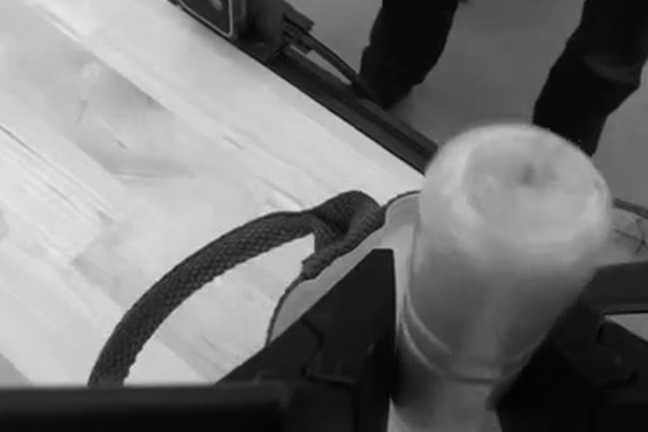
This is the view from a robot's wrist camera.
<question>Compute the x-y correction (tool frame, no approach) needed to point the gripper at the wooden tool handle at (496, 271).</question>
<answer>0.0 in to the right and 1.1 in up.</answer>
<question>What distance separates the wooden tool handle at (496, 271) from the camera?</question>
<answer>2.2 in.</answer>
